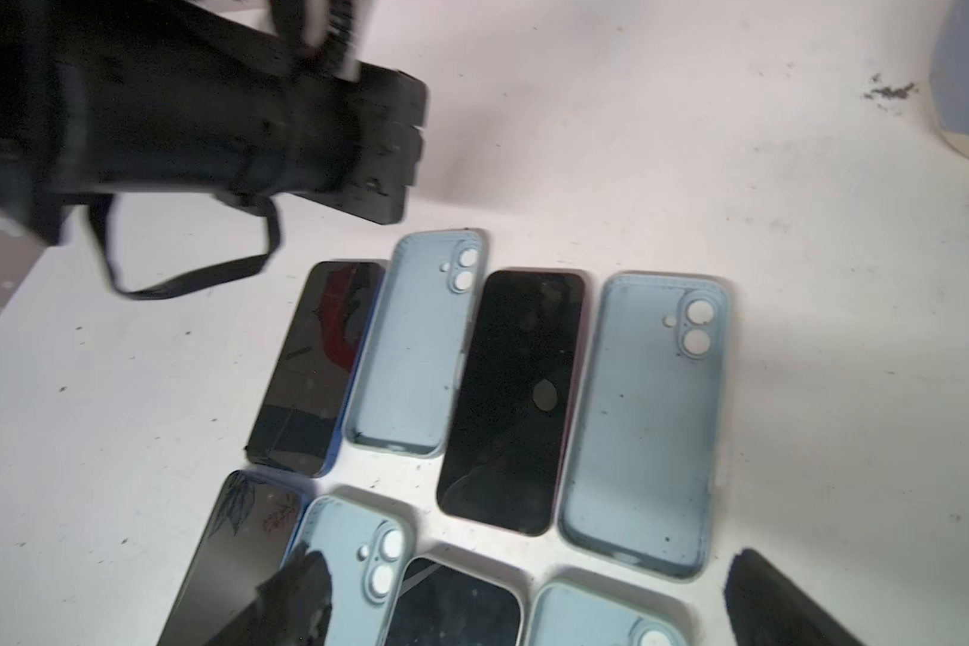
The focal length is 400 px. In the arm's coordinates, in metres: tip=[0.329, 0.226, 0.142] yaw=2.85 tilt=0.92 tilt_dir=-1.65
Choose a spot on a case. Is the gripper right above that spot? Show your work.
Case: at (412, 359)
Going straight down, the gripper lands at: (597, 550)
Offset right in the picture: about -0.119 m
Offset up in the picture: about 0.111 m
Picture right, in the arm's axes = (cos(yaw), sin(yaw)) = (cos(2.85), sin(2.85)) = (-0.958, 0.287)
Picture up, in the arm's axes = (-sin(yaw), cos(yaw)) = (-0.287, -0.958)
Move = offset right * picture right + offset up * picture up = -0.119 * (-0.958, 0.287) + 0.111 * (-0.287, -0.958) = (0.082, -0.140) m
Target = tip + move = (0.329, 0.226) + (0.082, -0.140) = (0.411, 0.086) m
Length of the move = sqrt(0.082^2 + (-0.140)^2) = 0.162 m
Lined up (within 0.02 m)? 0.162 >= 0.02, so no
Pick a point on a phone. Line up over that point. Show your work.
Phone: at (508, 426)
Going straight down, the gripper lands at: (597, 550)
Offset right in the picture: about -0.048 m
Offset up in the picture: about 0.062 m
Picture right, in the arm's axes = (cos(yaw), sin(yaw)) = (cos(2.85), sin(2.85)) = (-0.958, 0.287)
Picture up, in the arm's axes = (-sin(yaw), cos(yaw)) = (-0.287, -0.958)
Move = offset right * picture right + offset up * picture up = -0.048 * (-0.958, 0.287) + 0.062 * (-0.287, -0.958) = (0.028, -0.073) m
Target = tip + move = (0.329, 0.226) + (0.028, -0.073) = (0.357, 0.153) m
Length of the move = sqrt(0.028^2 + (-0.073)^2) = 0.078 m
Already lined up (within 0.02 m)? 0.078 >= 0.02, so no
